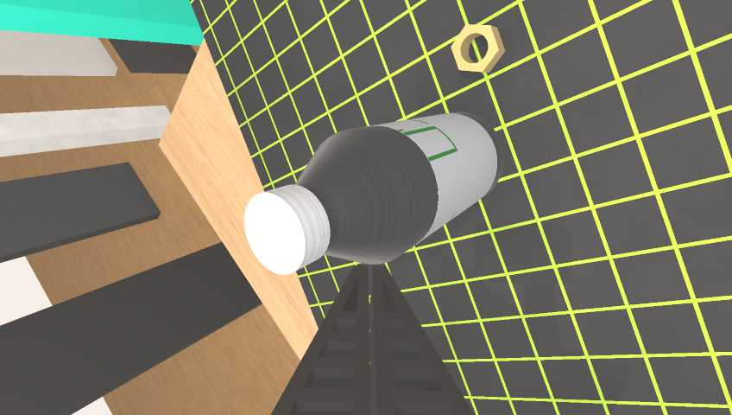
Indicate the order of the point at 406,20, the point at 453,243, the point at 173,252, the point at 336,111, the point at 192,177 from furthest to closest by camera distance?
1. the point at 173,252
2. the point at 192,177
3. the point at 336,111
4. the point at 453,243
5. the point at 406,20

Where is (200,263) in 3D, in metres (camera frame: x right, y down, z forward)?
(-0.722, 0.243, 1.745)

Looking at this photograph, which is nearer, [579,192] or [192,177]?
[579,192]

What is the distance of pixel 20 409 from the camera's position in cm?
115.2

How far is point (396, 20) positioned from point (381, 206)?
0.176m

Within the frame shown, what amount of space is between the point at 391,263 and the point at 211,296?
1553mm

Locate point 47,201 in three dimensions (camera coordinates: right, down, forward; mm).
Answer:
(-1542, -27, 1931)

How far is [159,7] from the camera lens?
1.202 meters

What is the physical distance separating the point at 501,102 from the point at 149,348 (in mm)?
1577

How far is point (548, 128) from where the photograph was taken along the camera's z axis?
238mm

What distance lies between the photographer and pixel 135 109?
6.055 ft

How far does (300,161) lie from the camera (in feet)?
1.175

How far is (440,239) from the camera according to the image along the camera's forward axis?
29.8 cm

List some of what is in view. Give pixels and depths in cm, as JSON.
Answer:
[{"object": "bottle", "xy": [375, 191], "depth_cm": 15.4}, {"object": "nut", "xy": [466, 41], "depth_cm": 24.5}]

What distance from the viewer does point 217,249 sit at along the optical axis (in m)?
1.832

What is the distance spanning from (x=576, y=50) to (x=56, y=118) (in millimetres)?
1934

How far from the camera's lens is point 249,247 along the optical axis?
43.4cm

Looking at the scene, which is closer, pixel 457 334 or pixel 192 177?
pixel 457 334
